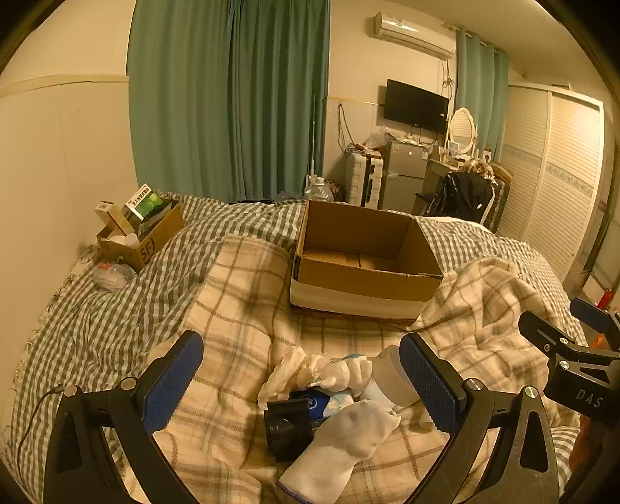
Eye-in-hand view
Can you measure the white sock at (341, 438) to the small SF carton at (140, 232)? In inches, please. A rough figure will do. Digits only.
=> 21
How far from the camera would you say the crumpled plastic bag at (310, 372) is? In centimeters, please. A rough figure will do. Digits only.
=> 24
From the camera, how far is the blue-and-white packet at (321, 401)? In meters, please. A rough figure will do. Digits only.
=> 0.25
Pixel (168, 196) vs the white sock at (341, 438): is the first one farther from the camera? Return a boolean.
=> true
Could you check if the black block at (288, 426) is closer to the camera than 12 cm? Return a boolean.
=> false
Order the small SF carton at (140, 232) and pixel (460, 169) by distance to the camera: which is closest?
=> small SF carton at (140, 232)
